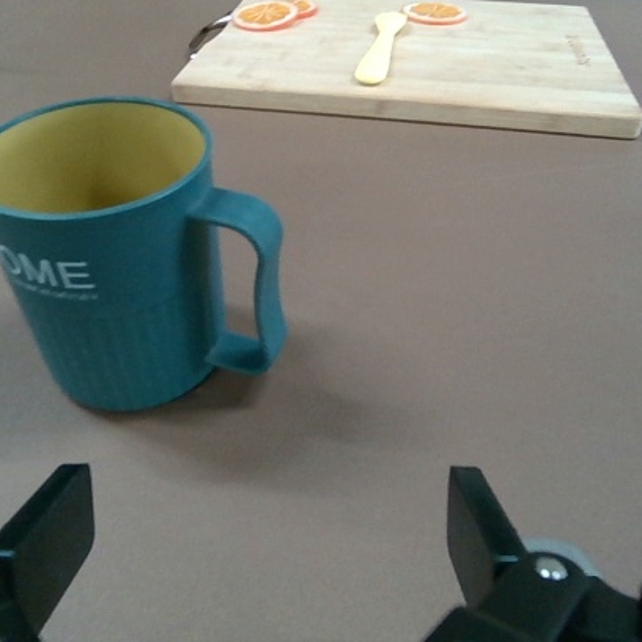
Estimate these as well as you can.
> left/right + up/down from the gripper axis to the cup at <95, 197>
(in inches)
3.2 to the left, then 3.3 up
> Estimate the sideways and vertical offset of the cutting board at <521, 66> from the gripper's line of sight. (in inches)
6.8 to the right, then 7.6 up
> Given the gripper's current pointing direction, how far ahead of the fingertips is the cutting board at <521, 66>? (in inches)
12.7
